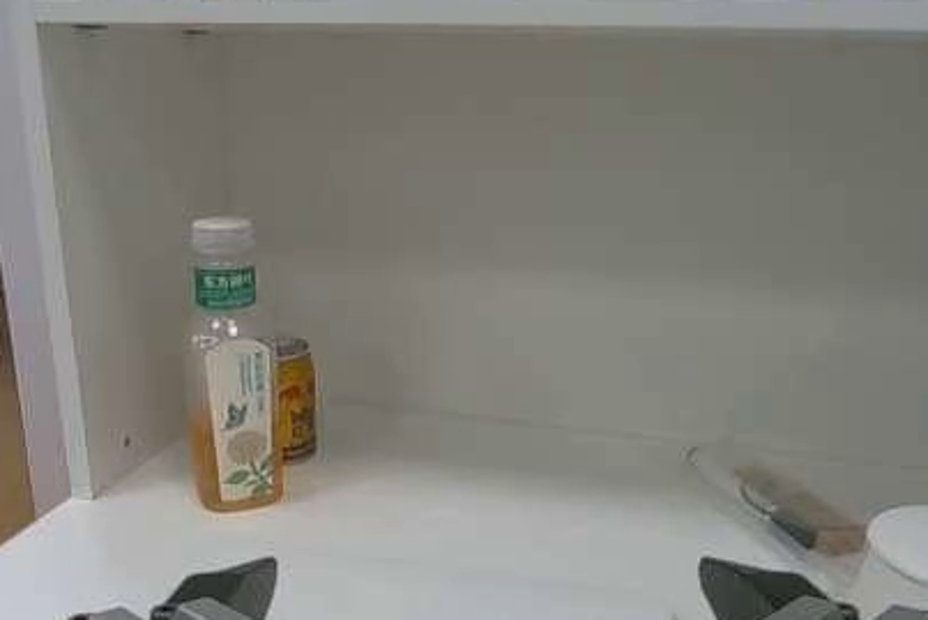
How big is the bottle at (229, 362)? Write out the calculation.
Real span ~ 20.5 cm
Endpoints: (220, 217), (240, 511)
Apparent span = sqrt((240 - 220)**2 + (511 - 217)**2) = 295 px
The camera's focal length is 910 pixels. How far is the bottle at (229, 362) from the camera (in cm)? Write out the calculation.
Depth = focal length * real span / apparent span = 910 * 20.5 / 295 = 63.2 cm
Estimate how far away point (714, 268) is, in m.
0.723
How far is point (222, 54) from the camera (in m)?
0.766
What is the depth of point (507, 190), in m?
0.746
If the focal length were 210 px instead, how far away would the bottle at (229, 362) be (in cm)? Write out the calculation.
Depth = focal length * real span / apparent span = 210 * 20.5 / 295 = 14.6 cm
